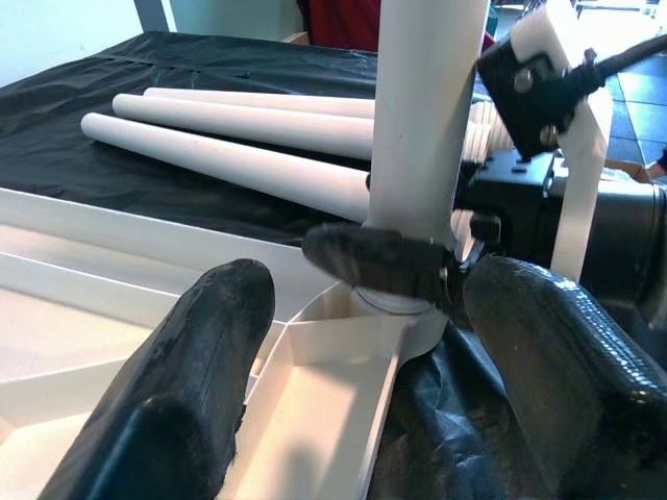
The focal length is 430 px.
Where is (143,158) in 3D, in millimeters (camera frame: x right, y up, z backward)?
(-189, 88, -405)

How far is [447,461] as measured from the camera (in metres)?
0.184

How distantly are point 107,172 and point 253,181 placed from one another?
143 millimetres

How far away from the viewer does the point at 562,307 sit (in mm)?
69

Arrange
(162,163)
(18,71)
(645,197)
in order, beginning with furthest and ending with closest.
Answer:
(18,71) → (162,163) → (645,197)

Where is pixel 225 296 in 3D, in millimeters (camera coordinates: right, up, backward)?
(-21, -9, -78)

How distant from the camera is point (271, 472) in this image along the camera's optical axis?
0.172 meters

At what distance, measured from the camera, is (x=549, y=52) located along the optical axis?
13.0 centimetres

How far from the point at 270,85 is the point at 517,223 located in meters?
0.476

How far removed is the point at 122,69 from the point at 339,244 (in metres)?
0.628

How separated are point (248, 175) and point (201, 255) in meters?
0.108

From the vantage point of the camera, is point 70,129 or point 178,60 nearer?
point 70,129

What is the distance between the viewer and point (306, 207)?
1.116 ft

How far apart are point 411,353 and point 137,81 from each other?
0.566m

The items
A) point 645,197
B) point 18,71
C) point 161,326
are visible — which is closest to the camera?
point 161,326

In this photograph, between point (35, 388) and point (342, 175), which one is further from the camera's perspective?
point (342, 175)

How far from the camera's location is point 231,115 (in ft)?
1.425

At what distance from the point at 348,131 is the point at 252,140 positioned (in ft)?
0.348

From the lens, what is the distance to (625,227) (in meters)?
0.141

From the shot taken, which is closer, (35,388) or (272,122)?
(35,388)

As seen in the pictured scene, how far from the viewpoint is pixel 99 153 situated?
1.346ft

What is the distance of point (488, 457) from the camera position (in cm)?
18.6

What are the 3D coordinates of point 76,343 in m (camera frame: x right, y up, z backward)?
(-0.138, -0.050, -0.219)
